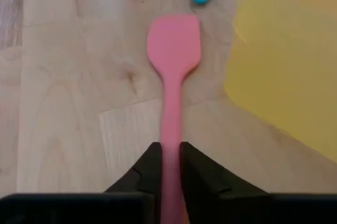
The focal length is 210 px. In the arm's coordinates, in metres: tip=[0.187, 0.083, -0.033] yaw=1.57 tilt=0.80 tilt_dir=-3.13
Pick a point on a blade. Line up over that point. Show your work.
Blade: at (174, 38)
Going straight down, the gripper lands at: (168, 151)
Error right in the image ≈ 0.005 m
Error up in the image ≈ 0.068 m
Image right, in the arm's axes = (cos(yaw), sin(yaw)) = (cos(1.57), sin(1.57)) = (0.001, 1.000)
Image up, in the arm's axes = (-sin(yaw), cos(yaw)) = (-1.000, 0.001)
Move = error right × image right + error up × image up = 0.005 × (0.001, 1.000) + 0.068 × (-1.000, 0.001) = (-0.068, 0.005) m
New position = tip + move = (0.187, 0.083) + (-0.068, 0.005) = (0.119, 0.088) m
Distance to move = √((-0.068)² + 0.005²) = 0.068 m
Already lined up (within 0.02 m)? 0.068 ≥ 0.02, so no
